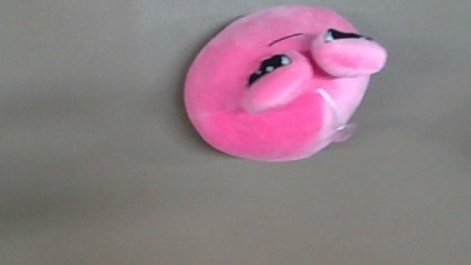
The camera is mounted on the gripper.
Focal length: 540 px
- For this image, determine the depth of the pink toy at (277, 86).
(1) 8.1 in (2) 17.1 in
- 2
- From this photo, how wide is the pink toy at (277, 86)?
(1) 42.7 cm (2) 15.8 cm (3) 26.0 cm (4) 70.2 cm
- 2
